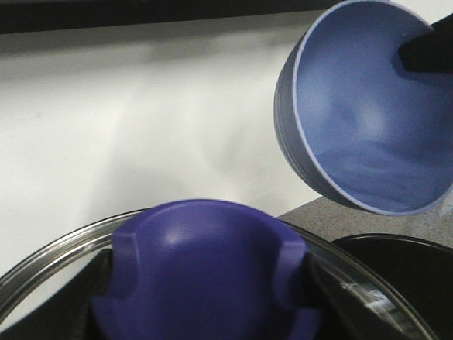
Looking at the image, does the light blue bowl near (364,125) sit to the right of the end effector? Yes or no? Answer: Yes
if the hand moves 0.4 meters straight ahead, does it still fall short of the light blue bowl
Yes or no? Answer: No
